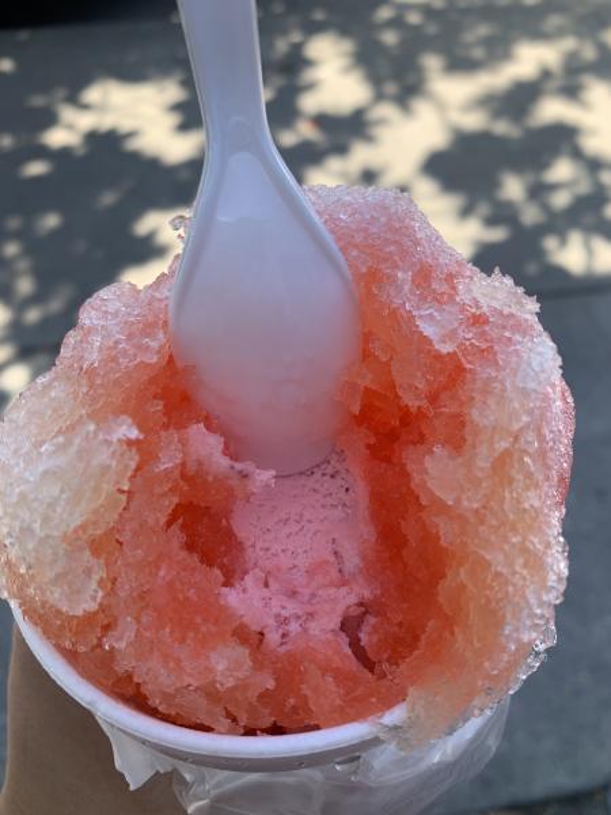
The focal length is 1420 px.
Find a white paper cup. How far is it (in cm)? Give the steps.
Location: (204, 740)
Edges: (30, 648), (378, 743)
Span in pixels = √((378 - 30)² + (743 - 648)²) = 361 px
True span ≈ 7.0 cm
Depth = focal length · true span / span in pixels = 1420 · 7.0 / 361 = 27.5 cm
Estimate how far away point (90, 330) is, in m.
0.301
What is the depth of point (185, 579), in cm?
28.6
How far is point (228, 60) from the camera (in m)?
0.272
